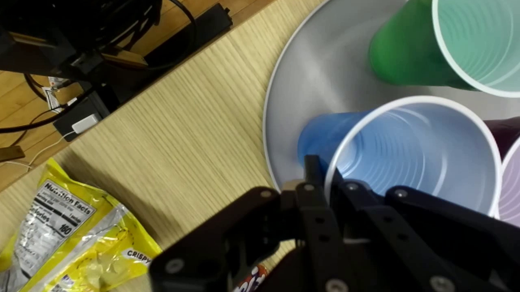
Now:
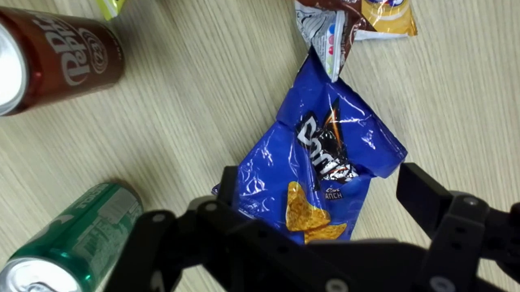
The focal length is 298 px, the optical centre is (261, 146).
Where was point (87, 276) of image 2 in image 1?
out of view
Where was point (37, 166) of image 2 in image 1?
out of view
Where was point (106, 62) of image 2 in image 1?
out of view
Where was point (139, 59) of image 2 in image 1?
out of view
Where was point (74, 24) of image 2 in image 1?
out of view
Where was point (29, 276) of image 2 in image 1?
out of view
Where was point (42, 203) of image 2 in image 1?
out of view
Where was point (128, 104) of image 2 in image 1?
out of view
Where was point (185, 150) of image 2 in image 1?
out of view
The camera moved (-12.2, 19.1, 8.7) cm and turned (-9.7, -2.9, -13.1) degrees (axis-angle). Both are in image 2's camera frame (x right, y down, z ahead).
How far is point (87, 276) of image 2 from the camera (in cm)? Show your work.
In image 1: out of view, so can't triangulate
Estimated depth ≈ 18.7 cm
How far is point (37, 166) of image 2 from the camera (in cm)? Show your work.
In image 1: out of view, so can't triangulate
Estimated depth ≈ 27.4 cm
